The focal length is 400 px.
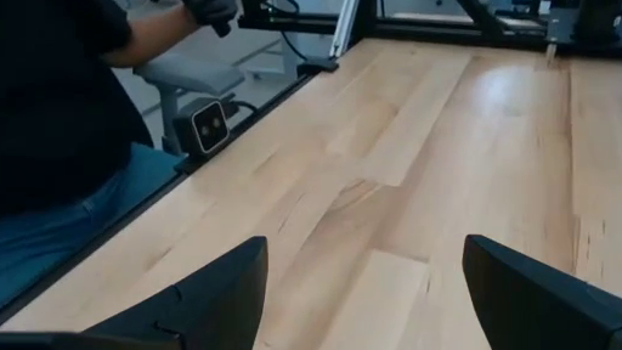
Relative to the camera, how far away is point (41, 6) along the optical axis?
626mm

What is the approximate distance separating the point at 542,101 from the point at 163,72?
2.439 feet

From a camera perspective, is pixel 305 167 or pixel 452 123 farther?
pixel 452 123

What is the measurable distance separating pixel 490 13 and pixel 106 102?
2.242 ft

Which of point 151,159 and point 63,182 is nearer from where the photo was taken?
point 63,182

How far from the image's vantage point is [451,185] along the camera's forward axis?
34.6 cm

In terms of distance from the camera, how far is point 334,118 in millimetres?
470

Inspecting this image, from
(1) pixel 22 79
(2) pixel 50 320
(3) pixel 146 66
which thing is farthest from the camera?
(3) pixel 146 66

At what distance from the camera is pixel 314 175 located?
37.6cm

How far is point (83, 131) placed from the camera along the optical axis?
2.279 ft

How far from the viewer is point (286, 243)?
30.5 cm

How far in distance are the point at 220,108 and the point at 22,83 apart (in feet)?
1.282

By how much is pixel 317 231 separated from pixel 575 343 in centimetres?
25.5

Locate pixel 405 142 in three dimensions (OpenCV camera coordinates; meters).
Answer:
(0.099, -0.034, 0.412)

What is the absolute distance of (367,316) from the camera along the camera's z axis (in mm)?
245

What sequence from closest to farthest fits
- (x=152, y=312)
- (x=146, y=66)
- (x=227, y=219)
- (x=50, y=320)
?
(x=152, y=312), (x=50, y=320), (x=227, y=219), (x=146, y=66)

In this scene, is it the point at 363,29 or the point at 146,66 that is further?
the point at 146,66

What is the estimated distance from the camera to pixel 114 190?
2.502 feet

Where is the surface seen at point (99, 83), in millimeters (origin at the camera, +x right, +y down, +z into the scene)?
(-378, -164, 731)

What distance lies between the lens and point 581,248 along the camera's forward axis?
272 mm

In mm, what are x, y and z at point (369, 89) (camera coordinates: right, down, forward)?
(80, -115, 532)

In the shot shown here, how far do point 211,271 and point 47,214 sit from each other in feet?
2.434

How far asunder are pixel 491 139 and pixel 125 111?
0.690m
